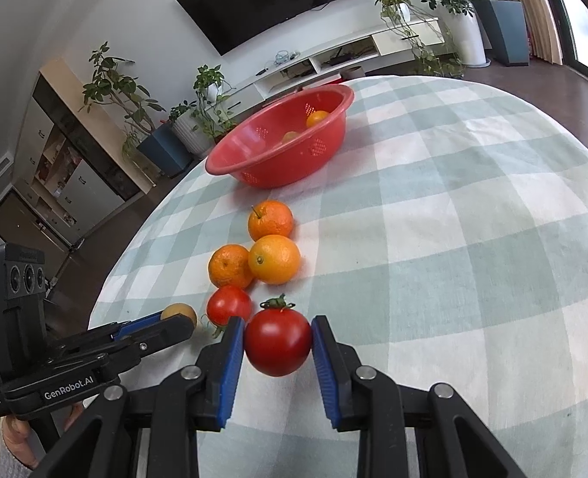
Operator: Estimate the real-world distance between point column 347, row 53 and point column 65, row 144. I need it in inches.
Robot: About 142.3 inches
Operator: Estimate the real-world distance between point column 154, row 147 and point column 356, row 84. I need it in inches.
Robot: About 95.5 inches
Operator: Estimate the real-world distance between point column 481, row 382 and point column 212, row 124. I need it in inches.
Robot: About 95.0 inches
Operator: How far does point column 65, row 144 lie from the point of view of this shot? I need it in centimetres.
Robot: About 243.6 centimetres
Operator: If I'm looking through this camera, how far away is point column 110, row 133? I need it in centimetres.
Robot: About 240.5 centimetres
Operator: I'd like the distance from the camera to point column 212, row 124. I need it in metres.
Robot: About 2.093 metres
